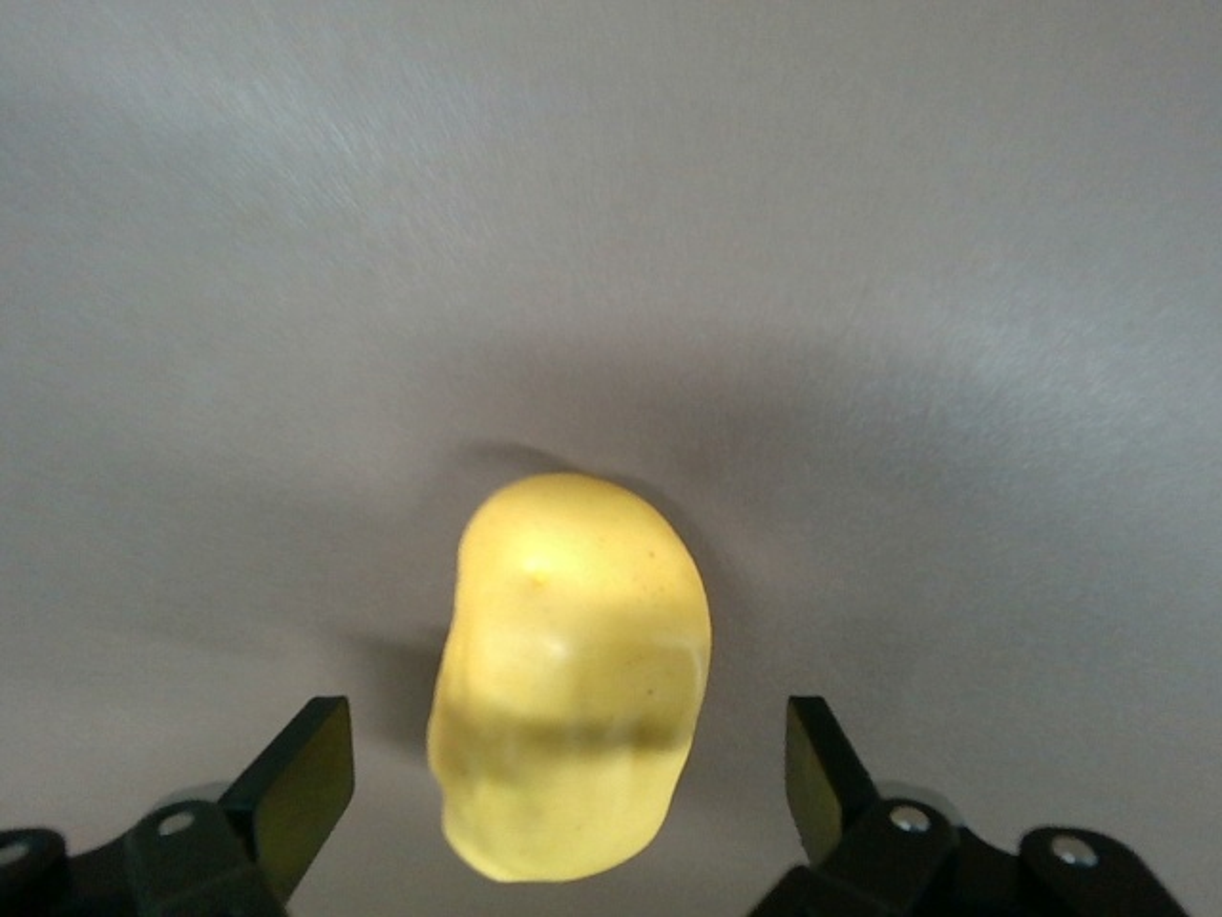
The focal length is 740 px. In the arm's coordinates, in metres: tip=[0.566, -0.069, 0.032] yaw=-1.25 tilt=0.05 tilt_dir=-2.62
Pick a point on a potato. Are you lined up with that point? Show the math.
Potato: at (568, 681)
Spot straight below the gripper: (570, 746)
Offset right in the picture ≈ 0.001 m
Offset up in the picture ≈ 0.026 m
Picture right, in the arm's axes = (cos(yaw), sin(yaw)) = (cos(-1.25), sin(-1.25)) = (0.315, -0.949)
Picture up, in the arm's axes = (-sin(yaw), cos(yaw)) = (0.949, 0.315)
Move = offset right × picture right + offset up × picture up = 0.001 × (0.315, -0.949) + 0.026 × (0.949, 0.315) = (0.025, 0.007) m
Goal = tip + move = (0.566, -0.069) + (0.025, 0.007) = (0.591, -0.062) m
Distance to move = √(0.025² + 0.007²) = 0.026 m
Lined up (within 0.02 m)? 0.026 ≥ 0.02, so no
